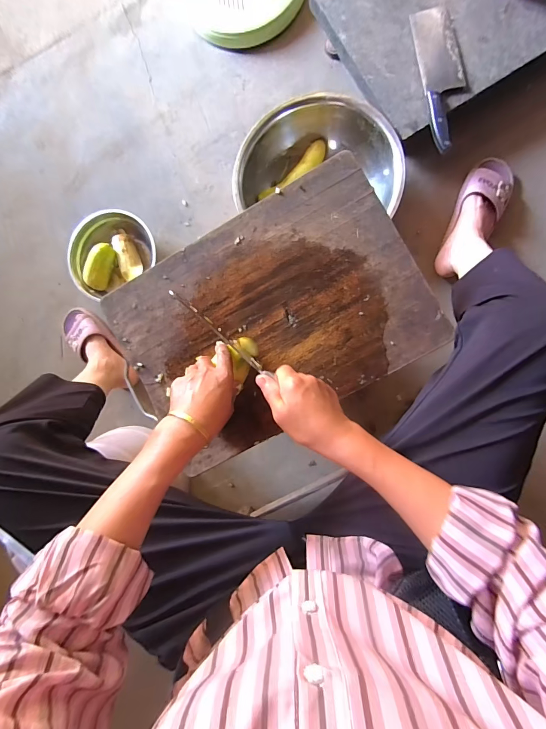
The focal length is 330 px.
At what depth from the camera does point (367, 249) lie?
0.477 metres

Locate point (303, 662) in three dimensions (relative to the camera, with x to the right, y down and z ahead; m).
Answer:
(0.019, 0.178, 0.198)

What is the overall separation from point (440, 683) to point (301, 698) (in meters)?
0.103

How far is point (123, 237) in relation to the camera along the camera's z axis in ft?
2.741

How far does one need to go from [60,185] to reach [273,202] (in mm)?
751

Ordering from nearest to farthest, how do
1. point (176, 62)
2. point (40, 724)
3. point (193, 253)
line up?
point (40, 724) < point (193, 253) < point (176, 62)

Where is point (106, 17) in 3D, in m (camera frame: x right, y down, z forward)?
(-0.458, -0.955, 0.909)

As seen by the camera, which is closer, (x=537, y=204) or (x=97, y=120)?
(x=537, y=204)

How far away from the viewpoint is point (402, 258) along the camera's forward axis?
1.547ft

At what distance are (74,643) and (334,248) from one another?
1.696ft

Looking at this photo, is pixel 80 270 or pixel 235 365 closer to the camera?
pixel 235 365

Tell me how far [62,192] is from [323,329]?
87.2cm

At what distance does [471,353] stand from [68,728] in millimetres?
509

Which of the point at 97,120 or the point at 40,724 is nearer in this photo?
the point at 40,724

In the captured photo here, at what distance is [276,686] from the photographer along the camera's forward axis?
0.186 meters

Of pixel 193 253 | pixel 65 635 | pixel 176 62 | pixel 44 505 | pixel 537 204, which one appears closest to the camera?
pixel 65 635

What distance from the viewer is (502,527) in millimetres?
278

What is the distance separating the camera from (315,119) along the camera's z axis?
0.691 meters

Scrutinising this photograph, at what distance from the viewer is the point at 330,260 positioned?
0.482 m

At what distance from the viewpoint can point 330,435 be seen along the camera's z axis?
0.349m

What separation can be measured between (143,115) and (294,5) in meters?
0.464

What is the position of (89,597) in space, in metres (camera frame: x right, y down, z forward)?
(-0.149, 0.189, 0.270)

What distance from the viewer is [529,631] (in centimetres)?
24.0
